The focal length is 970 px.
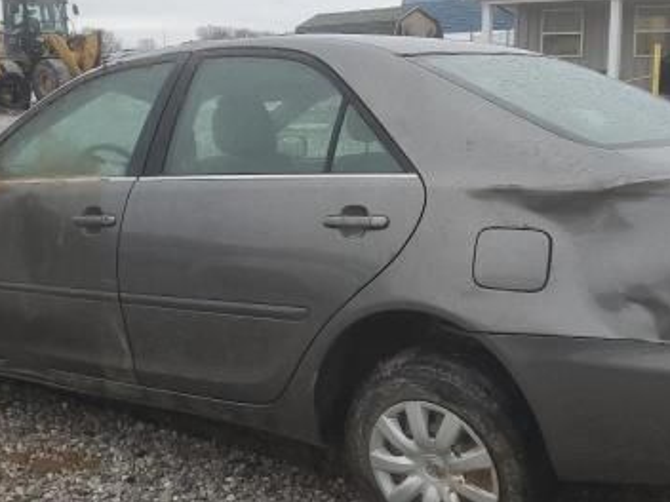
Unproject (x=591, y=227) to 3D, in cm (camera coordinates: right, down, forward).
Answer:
(67, -6, 248)

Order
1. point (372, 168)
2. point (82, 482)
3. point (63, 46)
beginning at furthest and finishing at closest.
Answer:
point (63, 46) > point (82, 482) > point (372, 168)

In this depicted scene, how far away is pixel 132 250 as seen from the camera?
3323 millimetres

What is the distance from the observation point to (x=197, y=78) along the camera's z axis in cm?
342

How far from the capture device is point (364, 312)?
2802mm

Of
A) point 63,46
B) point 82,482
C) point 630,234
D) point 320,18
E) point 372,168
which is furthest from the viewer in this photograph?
point 320,18

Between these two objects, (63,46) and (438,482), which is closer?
(438,482)

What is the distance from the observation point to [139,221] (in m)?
3.31

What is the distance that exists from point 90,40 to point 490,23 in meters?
10.1

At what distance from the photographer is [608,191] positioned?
2.48 m

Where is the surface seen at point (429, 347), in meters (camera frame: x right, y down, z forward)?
(0.28, 0.28, 2.85)

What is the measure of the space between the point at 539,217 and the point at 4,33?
79.0 feet

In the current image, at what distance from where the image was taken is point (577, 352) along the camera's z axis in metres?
2.49

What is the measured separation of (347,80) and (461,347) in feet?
2.98

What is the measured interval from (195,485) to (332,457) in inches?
20.4

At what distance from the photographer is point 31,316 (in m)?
3.66

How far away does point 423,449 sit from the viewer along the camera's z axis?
2.82 metres

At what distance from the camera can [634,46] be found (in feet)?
72.4

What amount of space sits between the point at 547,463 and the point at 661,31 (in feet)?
69.1

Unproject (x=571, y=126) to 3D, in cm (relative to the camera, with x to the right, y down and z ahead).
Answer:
(69, -36, 277)

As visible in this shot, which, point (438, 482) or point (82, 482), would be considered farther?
point (82, 482)

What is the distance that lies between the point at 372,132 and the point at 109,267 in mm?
1094
